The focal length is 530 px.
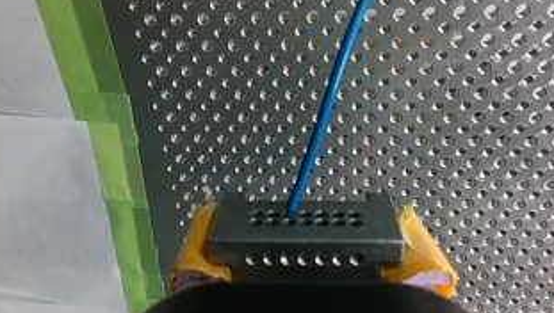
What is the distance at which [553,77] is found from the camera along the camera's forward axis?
371 millimetres

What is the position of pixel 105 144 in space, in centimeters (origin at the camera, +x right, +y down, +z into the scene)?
(-14.5, -1.0, 46.3)

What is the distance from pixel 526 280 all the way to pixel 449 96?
19.7 centimetres

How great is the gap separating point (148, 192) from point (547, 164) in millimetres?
333

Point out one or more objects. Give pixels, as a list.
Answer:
- connector (307,221)

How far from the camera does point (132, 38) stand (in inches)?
15.98

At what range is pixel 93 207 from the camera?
507 mm

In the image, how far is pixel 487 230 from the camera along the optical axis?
44.9 centimetres

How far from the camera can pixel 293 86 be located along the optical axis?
406mm

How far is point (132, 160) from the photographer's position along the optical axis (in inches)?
18.42

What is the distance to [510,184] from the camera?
1.385ft

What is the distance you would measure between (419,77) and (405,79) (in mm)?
10

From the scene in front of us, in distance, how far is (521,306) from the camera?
1.605ft

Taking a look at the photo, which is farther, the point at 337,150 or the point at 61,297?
the point at 61,297

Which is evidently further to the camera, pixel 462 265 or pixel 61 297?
pixel 61 297

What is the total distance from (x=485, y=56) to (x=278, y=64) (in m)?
0.147

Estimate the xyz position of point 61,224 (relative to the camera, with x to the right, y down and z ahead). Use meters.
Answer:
(-0.208, 0.066, 0.531)
